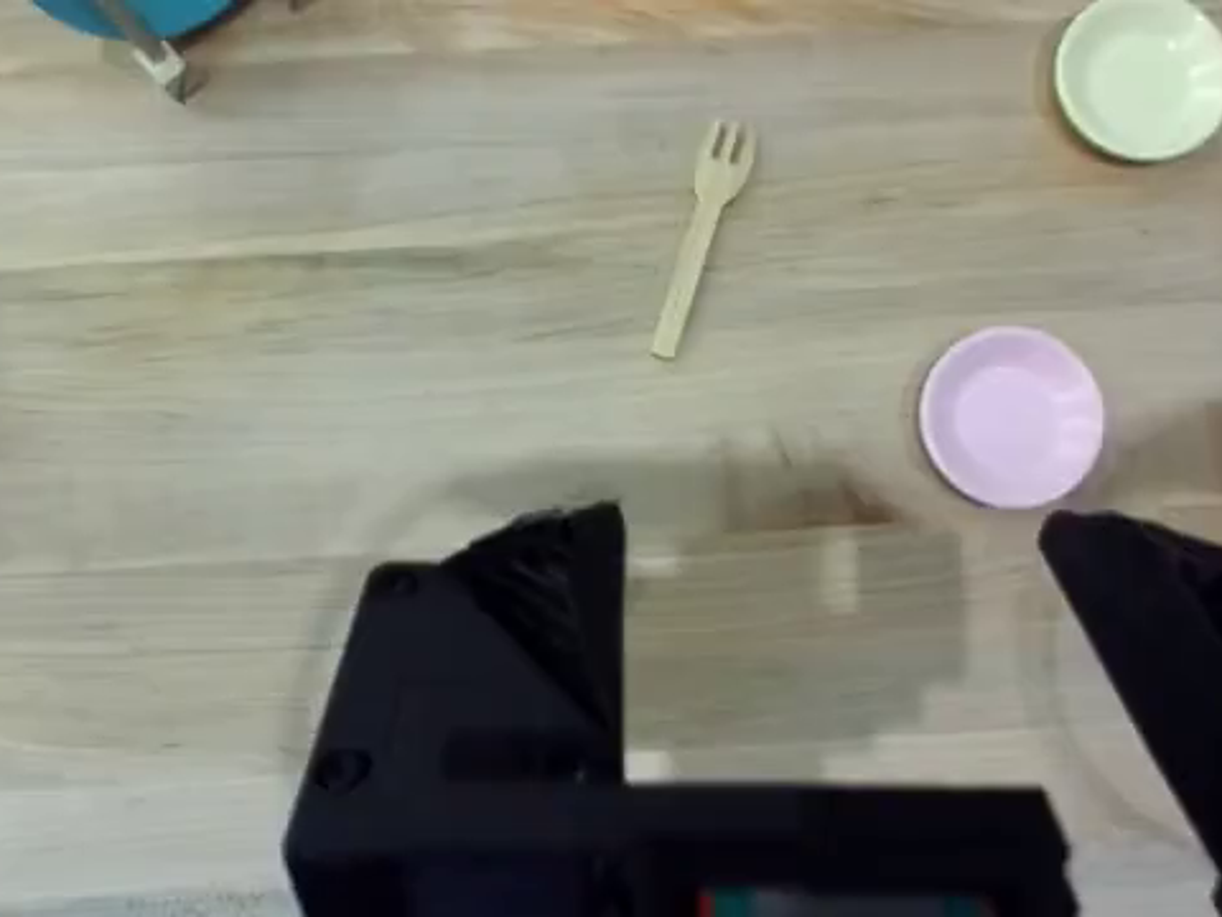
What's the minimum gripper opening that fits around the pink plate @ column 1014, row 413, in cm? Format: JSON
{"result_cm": 8.2}
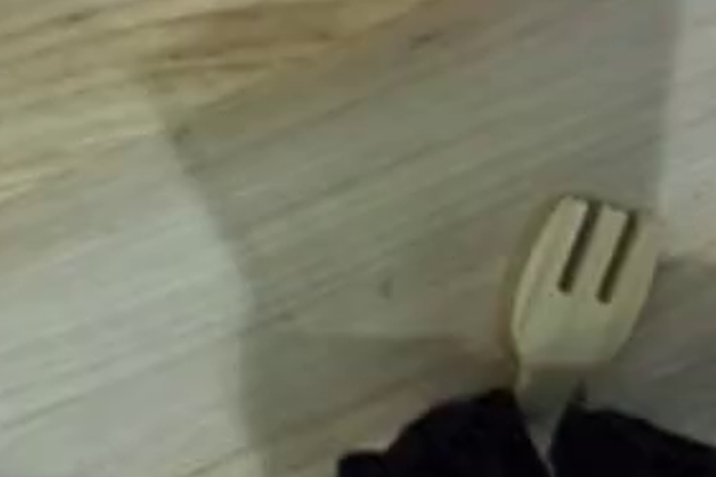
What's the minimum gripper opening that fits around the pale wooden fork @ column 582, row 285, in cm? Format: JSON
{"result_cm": 2.7}
